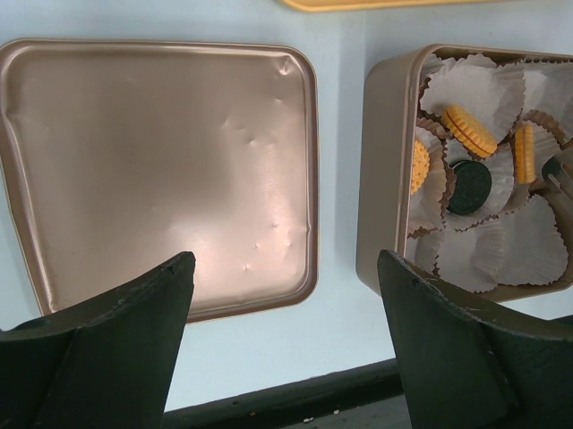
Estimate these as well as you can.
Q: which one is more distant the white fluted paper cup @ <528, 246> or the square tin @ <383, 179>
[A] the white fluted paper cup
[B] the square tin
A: [A]
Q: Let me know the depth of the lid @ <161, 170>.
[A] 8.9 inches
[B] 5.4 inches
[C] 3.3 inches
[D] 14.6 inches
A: [A]
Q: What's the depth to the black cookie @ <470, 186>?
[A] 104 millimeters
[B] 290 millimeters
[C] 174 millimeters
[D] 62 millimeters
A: [B]
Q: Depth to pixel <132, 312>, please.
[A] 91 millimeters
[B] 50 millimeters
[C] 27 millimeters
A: [A]
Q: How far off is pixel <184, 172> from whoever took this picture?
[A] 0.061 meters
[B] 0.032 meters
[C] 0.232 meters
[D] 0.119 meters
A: [C]
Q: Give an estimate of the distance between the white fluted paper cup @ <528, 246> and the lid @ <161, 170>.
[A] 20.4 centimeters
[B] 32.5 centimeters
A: [B]
